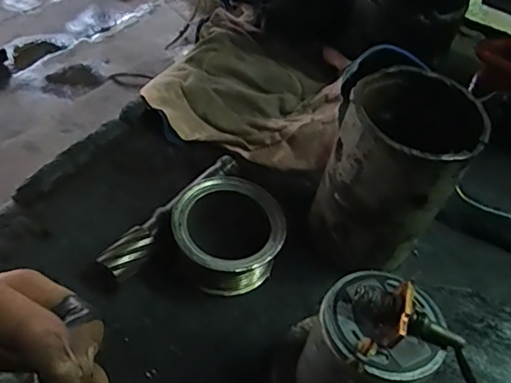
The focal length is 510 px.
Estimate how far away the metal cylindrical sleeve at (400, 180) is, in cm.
28.8
